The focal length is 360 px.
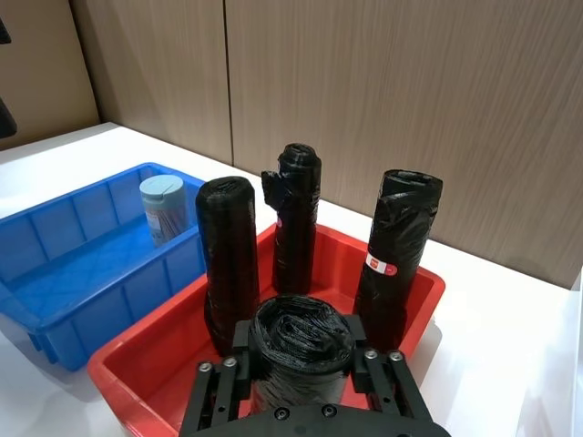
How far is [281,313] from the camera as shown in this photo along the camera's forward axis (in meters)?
0.165

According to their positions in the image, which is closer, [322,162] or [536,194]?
[536,194]

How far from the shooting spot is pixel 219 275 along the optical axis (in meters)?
0.270

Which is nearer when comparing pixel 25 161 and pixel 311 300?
pixel 311 300

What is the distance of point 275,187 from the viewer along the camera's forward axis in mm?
324

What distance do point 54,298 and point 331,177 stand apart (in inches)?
15.24

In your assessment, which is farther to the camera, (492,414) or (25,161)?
(25,161)

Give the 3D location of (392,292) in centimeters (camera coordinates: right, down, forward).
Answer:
(8.7, 6.3, 30.4)

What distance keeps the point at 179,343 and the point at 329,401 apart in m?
0.194

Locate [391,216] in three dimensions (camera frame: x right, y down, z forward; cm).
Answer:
(7.7, -0.2, 27.3)

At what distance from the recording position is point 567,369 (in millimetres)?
219

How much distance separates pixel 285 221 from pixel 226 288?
9.3cm

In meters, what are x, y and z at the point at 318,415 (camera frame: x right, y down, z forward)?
(0.009, 0.060, 0.109)

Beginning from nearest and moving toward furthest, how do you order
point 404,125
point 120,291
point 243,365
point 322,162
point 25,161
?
point 243,365 → point 120,291 → point 404,125 → point 322,162 → point 25,161

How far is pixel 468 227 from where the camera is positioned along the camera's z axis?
46.3 centimetres

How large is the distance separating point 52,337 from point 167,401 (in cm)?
10.2

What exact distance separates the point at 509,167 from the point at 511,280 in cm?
14.0

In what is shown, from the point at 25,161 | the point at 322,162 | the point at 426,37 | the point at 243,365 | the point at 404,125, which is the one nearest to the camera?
the point at 243,365

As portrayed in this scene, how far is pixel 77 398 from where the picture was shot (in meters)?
0.290

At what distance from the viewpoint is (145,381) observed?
27.9 cm

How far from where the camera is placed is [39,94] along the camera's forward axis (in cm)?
70.7

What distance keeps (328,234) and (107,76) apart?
2.134 ft

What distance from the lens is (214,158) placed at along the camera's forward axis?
686mm
